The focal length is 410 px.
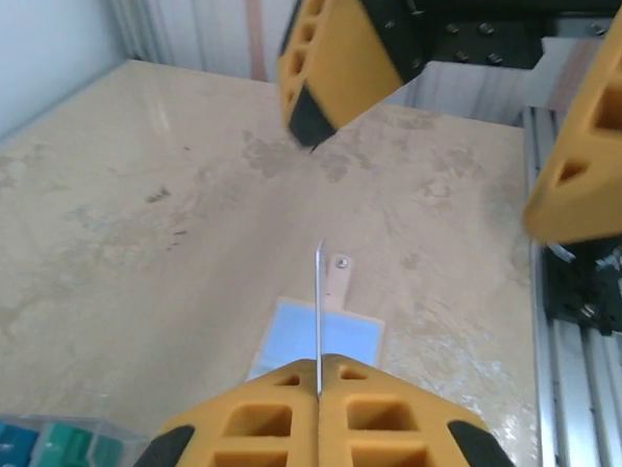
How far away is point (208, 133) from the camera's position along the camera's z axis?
59.4 cm

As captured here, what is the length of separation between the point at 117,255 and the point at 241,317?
6.30 inches

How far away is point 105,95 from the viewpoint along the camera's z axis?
67.0 centimetres

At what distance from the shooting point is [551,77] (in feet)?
2.02

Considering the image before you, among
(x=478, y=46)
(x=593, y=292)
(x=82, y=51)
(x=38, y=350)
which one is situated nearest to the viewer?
(x=478, y=46)

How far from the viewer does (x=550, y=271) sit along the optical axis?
0.41 m

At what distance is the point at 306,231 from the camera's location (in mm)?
460

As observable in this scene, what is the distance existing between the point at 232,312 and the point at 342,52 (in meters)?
0.28

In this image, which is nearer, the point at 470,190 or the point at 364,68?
the point at 364,68

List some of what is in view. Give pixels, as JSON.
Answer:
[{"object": "card holder", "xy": [327, 338]}]

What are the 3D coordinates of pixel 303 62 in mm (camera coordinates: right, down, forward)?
(-3, -70, 163)

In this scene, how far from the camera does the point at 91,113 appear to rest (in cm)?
63.2

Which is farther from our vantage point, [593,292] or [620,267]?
[620,267]

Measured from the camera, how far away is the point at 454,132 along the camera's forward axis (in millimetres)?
603

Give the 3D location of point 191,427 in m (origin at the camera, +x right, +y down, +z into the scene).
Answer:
(-0.018, 0.030, 0.063)

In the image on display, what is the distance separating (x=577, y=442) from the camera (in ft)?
1.02

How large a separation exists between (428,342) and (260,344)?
151 mm

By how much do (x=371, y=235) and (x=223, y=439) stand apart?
40.7 cm
